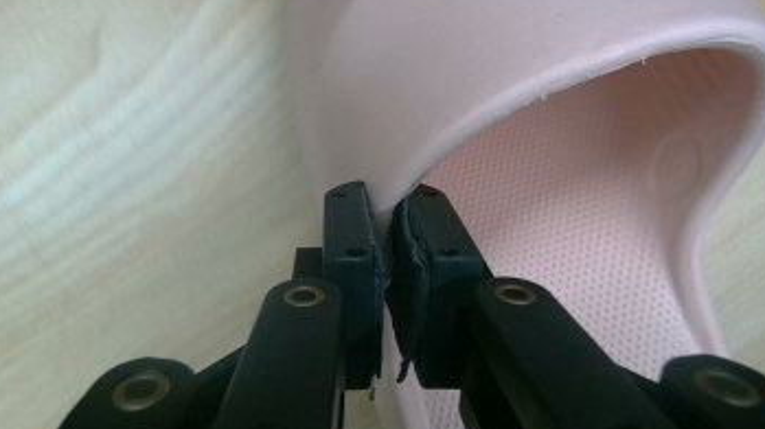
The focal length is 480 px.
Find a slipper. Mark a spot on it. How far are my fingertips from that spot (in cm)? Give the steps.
Where the fingertips would meet: pixel (369, 213), depth: about 10.8 cm
Slipper: pixel (562, 165), depth: about 17.7 cm
Ahead = object depth - fingertip depth = 17.7 - 10.8 = 6.9 cm
Right of the fingertips: about 7.5 cm
Down from the fingertips: about -2.1 cm
Distance = sqrt(ahead^2 + right^2 + down^2) = sqrt(6.9^2 + 7.5^2 + (-2.1)^2) = 10.4 cm
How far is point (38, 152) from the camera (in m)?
0.175
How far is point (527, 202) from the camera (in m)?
0.178
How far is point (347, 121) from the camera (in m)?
0.136
